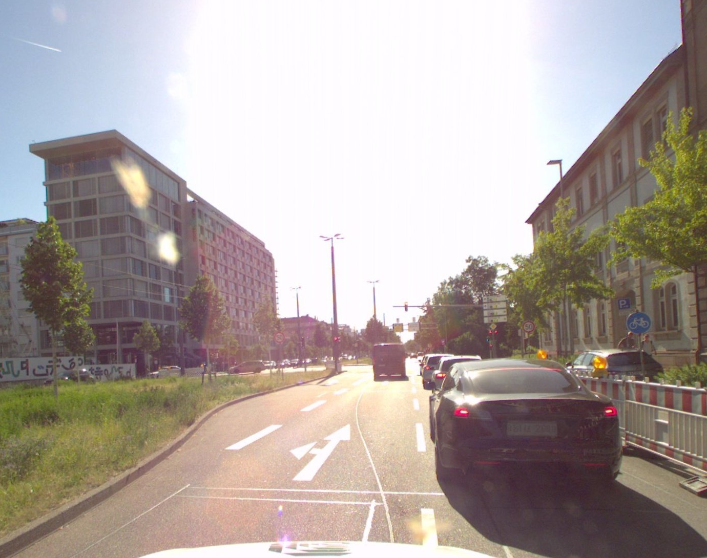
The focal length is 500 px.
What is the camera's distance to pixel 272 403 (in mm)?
15853

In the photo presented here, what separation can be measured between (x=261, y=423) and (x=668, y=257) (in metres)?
10.5

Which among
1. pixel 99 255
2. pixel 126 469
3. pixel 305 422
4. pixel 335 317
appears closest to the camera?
pixel 126 469

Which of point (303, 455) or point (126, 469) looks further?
point (303, 455)

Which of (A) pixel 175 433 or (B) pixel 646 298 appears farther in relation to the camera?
(B) pixel 646 298

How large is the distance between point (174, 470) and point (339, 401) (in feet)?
32.6

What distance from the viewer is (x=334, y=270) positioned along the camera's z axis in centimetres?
4595

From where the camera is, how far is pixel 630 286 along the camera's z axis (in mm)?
26609

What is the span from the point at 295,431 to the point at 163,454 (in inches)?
129

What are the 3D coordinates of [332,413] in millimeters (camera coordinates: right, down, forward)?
(-593, 3494, 12681)

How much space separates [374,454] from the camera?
740cm

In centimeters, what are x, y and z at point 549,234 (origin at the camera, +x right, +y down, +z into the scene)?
(859, -185, 2389)

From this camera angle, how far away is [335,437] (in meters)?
8.96

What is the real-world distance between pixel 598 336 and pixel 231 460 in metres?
28.8

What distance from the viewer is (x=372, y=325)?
8018 cm

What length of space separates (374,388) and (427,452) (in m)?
14.5

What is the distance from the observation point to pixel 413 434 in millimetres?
9204

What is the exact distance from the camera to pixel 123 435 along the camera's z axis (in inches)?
315

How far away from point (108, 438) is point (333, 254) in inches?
1512

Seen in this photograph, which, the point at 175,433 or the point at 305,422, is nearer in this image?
the point at 175,433

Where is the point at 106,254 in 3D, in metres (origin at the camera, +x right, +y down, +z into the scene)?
(-36.86, -3.66, 71.40)

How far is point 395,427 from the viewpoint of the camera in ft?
32.9

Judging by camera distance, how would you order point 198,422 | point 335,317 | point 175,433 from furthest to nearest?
point 335,317 > point 198,422 > point 175,433
